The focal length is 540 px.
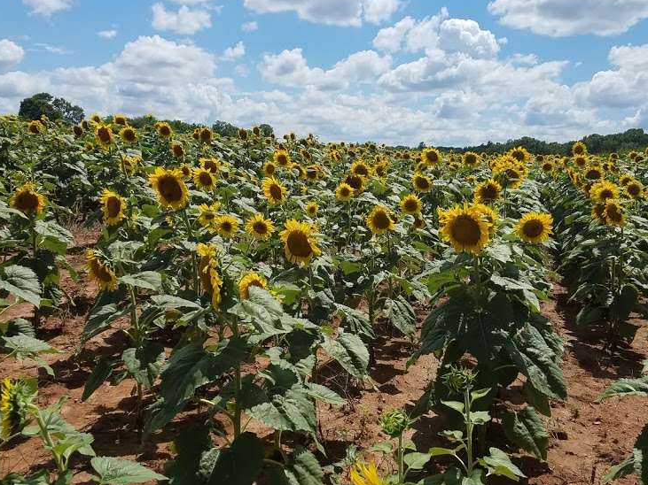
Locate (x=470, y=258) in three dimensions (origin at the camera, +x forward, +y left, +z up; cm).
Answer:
(369, -101, -11)

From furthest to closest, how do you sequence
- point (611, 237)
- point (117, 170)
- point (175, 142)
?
point (175, 142), point (117, 170), point (611, 237)

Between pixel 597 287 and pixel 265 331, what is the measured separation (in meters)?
5.45

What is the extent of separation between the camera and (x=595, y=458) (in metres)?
3.92

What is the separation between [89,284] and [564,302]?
6.81 meters

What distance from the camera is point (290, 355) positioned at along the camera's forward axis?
314cm

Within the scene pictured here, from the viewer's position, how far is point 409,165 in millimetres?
13297

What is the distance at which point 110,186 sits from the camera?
796 cm

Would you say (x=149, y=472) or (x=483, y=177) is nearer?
(x=149, y=472)

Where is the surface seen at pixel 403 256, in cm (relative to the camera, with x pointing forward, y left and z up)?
(615, -92, -15)

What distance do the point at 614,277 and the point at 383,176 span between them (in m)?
4.34

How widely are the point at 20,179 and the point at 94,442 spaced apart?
4474 mm

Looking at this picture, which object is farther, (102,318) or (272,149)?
(272,149)

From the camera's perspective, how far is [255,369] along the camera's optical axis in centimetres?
508

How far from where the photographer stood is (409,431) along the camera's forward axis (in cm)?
436

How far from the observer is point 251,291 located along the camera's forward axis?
2566 millimetres

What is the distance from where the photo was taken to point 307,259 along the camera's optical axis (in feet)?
14.5

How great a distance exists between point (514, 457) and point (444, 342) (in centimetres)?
121

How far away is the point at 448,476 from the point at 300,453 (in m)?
0.79

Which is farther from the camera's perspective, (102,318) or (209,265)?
(102,318)

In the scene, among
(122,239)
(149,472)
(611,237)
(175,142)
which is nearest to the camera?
(149,472)

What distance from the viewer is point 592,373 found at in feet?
17.7

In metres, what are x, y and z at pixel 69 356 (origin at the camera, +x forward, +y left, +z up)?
(5.38, 2.43, -1.08)
